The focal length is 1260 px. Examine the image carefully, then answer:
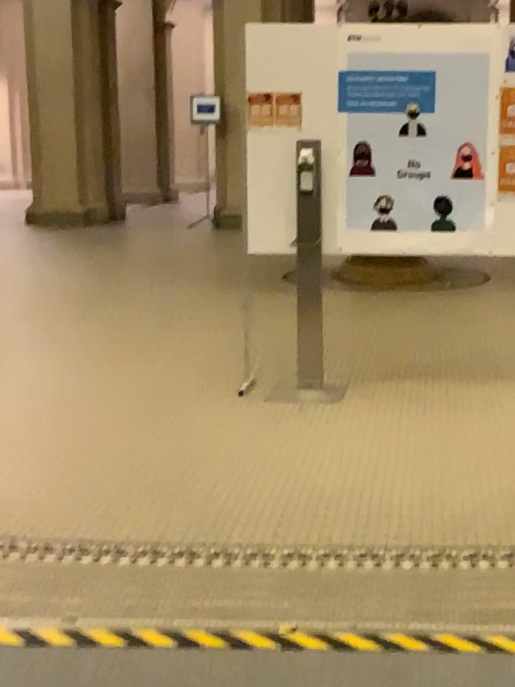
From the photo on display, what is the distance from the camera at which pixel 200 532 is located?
4.53 m

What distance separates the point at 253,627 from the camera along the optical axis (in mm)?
3673

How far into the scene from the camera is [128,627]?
369 centimetres

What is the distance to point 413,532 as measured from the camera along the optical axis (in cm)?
445
